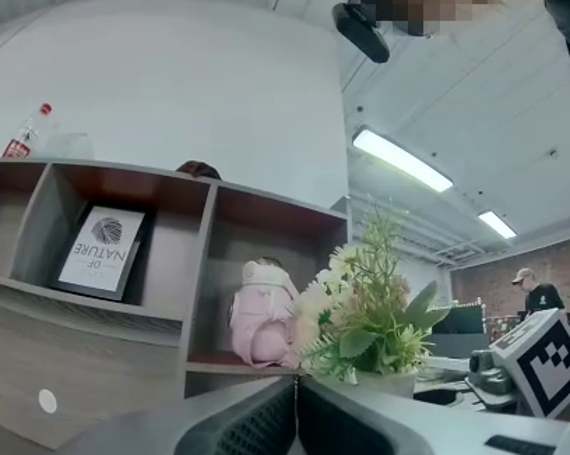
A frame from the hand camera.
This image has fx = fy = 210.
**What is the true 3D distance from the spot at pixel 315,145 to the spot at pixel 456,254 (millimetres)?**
6172 millimetres

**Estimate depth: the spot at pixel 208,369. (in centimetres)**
25.6 centimetres

